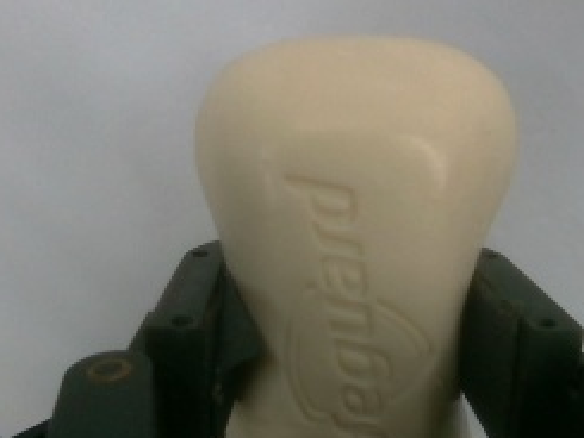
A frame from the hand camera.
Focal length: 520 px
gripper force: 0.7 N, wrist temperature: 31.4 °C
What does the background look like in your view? A plain, pale grey surface
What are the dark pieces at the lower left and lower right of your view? They are the fingers of your gripper.
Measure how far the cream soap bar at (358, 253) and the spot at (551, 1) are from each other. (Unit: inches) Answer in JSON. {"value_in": 3.6}
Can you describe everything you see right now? A cream bar of soap with rounded ends and embossed lettering sits between two dark gripper fingers. The fingers come in from the lower left and lower right. Behind them is a plain, pale grey background with nothing else on it.
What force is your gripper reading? 0.7 N
